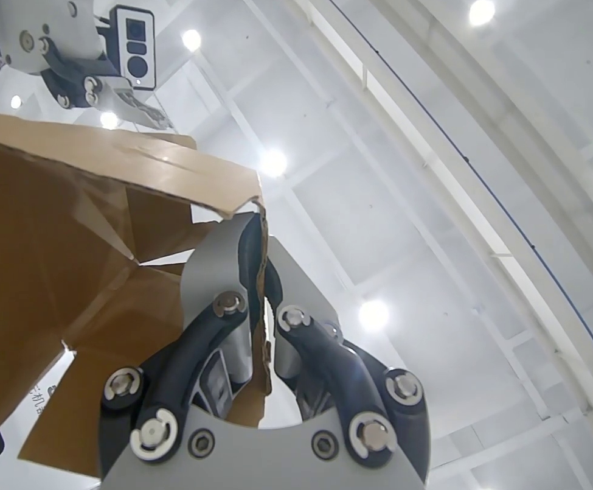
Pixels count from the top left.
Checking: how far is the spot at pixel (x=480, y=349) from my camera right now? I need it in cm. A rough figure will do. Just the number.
693
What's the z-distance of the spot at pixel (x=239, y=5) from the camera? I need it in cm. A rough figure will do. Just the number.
752
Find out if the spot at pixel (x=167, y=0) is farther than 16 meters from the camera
No
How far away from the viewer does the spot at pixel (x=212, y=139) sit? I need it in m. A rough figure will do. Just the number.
8.18
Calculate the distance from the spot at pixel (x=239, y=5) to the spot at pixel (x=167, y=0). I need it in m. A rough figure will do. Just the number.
2.02
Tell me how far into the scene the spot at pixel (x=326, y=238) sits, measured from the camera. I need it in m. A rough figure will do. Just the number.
7.94
